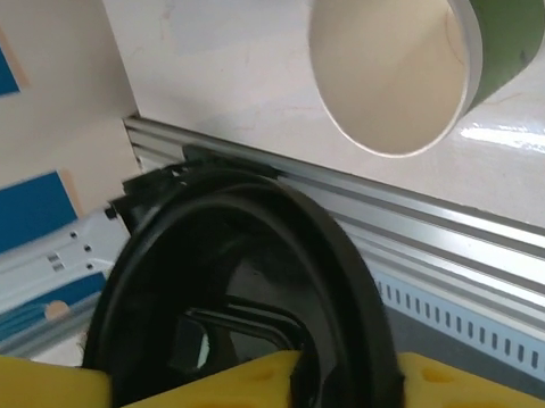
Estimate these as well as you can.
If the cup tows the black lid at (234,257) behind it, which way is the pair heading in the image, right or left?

right

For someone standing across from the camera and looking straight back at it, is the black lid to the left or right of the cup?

right

